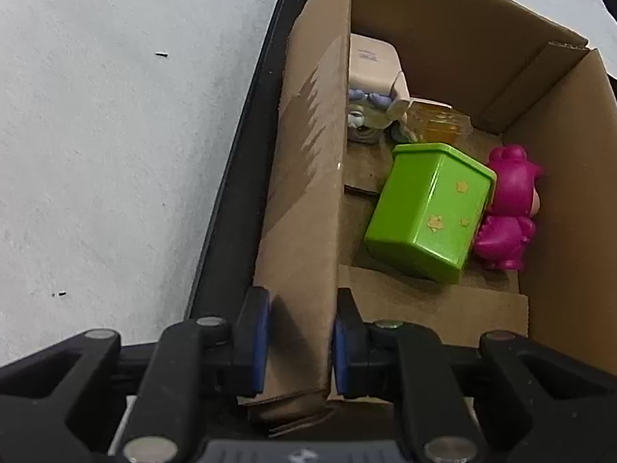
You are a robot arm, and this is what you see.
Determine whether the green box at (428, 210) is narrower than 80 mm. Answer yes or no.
Yes.
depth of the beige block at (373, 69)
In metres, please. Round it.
Around 0.23 m.
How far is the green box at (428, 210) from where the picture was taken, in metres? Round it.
Around 0.21 m.
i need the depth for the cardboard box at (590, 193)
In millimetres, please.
Around 217 mm.
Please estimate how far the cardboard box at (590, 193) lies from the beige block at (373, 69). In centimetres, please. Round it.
Around 12 cm.
